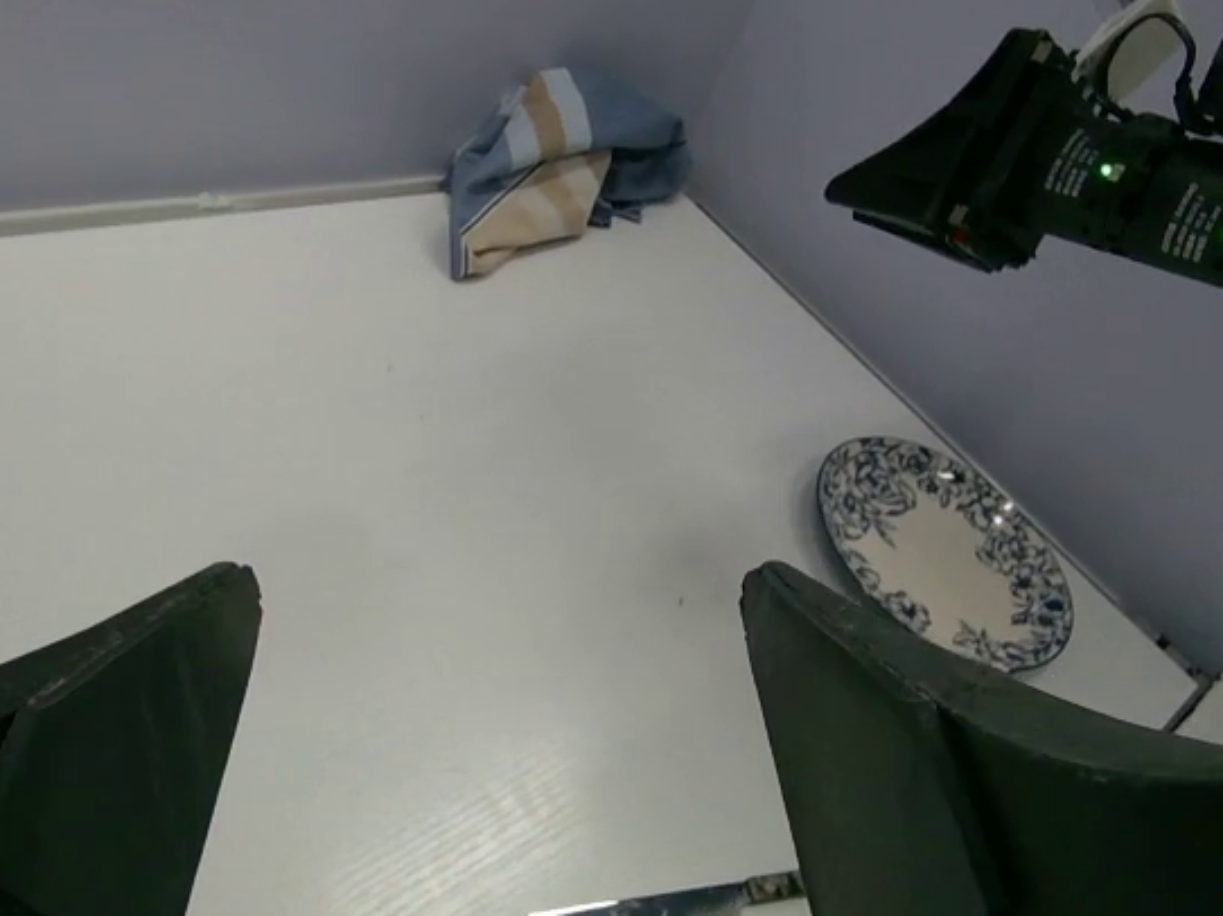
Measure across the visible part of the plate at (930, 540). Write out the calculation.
Real span ≈ 21.5 cm
Edges: (831, 454), (1059, 652)
Span in pixels = sqrt((1059 - 831)^2 + (652 - 454)^2) = 302 px
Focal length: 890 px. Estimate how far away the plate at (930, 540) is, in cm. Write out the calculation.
Distance = focal length * real span / span in pixels = 890 * 21.5 / 302 = 63.4 cm
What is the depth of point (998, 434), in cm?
81.8
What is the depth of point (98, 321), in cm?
57.1
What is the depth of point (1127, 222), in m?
0.39
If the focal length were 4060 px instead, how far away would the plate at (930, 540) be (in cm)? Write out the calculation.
Distance = focal length * real span / span in pixels = 4060 * 21.5 / 302 = 289.0 cm
